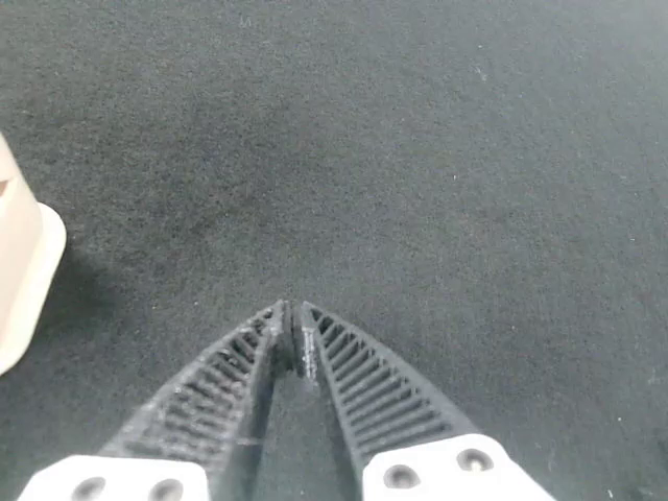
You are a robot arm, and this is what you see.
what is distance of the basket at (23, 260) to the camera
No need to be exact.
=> About 6 inches
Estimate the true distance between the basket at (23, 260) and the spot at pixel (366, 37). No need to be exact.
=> About 8 inches
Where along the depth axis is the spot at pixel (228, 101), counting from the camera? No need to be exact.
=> About 8 inches
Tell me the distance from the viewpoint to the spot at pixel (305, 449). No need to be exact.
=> About 6 inches
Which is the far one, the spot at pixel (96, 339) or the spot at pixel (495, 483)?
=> The spot at pixel (96, 339)
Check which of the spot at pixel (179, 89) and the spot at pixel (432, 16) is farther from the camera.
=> The spot at pixel (432, 16)
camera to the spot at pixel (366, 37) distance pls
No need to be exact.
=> About 10 inches
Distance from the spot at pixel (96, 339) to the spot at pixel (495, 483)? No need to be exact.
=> About 5 inches
